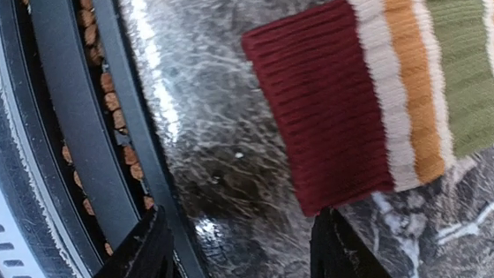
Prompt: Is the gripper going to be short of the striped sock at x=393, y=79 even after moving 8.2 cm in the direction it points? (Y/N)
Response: N

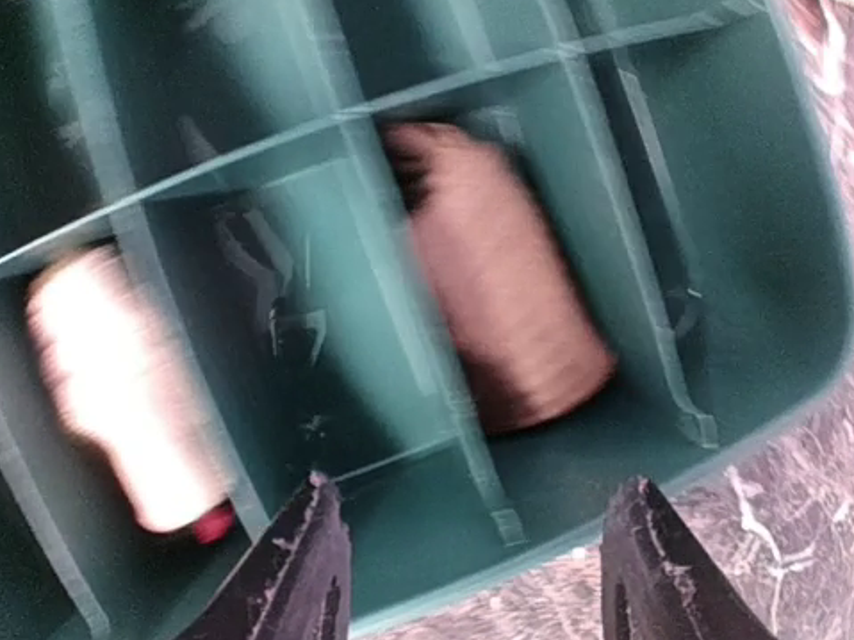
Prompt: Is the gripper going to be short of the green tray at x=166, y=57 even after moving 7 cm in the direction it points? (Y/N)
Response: Y

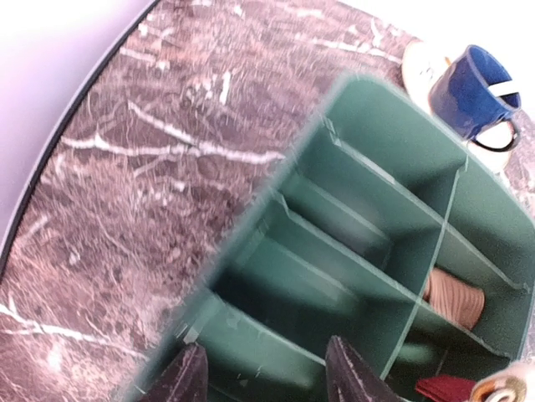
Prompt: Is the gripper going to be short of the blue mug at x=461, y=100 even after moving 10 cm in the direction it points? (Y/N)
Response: Y

